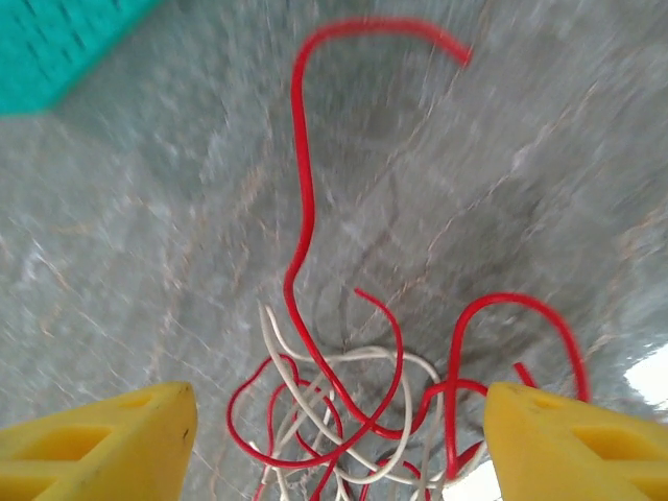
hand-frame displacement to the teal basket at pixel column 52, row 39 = left by 10.4 cm, up by 7.6 cm and forward by 9.7 cm
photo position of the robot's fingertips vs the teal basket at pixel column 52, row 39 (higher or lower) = lower
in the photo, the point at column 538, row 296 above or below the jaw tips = above
